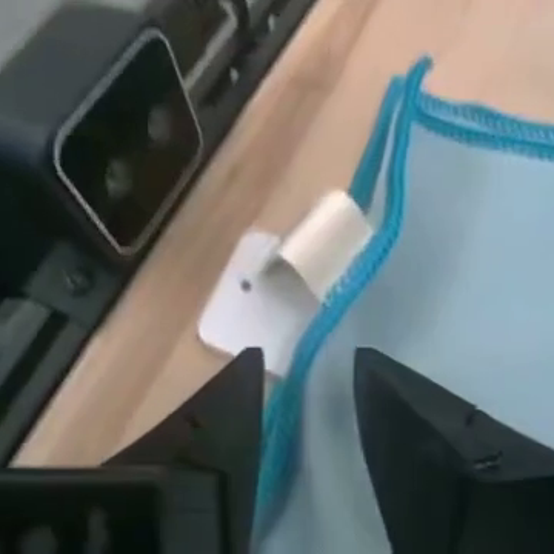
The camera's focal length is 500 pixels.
<question>Estimate the straight-line distance from the gripper tips to the light blue microfiber towel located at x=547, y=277.
A) 0.07 meters
B) 0.04 meters</question>
<answer>A</answer>
